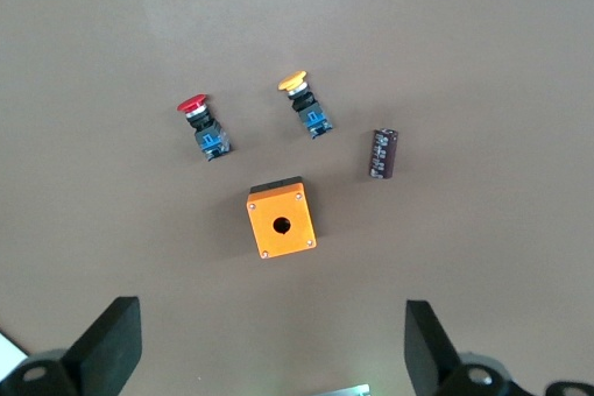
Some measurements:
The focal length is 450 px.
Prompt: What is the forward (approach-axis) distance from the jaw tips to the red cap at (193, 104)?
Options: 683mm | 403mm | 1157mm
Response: 403mm

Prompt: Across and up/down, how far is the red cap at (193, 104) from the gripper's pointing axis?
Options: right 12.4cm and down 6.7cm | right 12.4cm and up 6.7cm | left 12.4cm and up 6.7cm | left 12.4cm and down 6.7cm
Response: left 12.4cm and up 6.7cm

